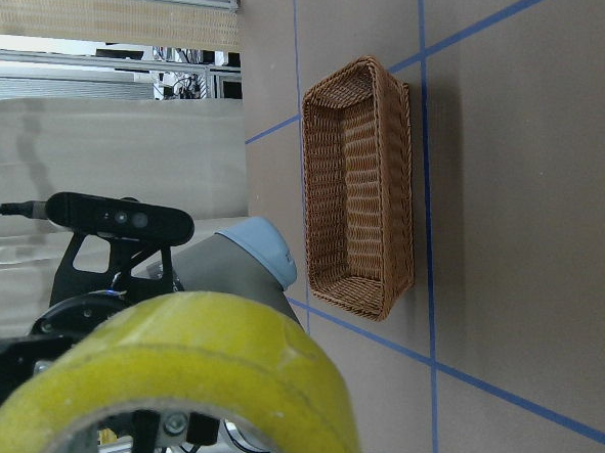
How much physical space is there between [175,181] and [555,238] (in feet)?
5.140

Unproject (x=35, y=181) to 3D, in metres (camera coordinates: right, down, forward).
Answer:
(-0.938, -0.158, 1.638)

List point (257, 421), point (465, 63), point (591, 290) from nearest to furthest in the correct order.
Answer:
point (257, 421) → point (591, 290) → point (465, 63)

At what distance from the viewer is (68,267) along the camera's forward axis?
0.959 ft

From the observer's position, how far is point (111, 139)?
1.739m

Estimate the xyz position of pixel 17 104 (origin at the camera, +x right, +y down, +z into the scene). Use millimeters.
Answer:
(-992, -425, 1623)

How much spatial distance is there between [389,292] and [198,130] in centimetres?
144.7

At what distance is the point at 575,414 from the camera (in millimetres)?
437

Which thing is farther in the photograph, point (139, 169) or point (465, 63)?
point (139, 169)

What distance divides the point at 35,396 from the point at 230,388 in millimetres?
42

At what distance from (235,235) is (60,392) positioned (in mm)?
315

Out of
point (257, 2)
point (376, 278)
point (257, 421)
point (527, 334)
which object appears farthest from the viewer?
point (257, 2)

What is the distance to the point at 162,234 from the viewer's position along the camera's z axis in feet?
0.932

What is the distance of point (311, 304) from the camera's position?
98.1 cm

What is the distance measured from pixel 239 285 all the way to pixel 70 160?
155.2 centimetres

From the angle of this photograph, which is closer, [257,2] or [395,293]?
[395,293]

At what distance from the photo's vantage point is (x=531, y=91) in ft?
1.503

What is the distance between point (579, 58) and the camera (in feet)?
1.347

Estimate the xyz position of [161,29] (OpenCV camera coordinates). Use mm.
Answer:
(-530, -742, 1760)

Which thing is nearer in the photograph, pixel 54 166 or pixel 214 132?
pixel 54 166

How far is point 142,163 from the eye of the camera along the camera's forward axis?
1778 millimetres

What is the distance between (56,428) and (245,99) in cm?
128.9

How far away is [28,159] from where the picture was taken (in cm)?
163.2
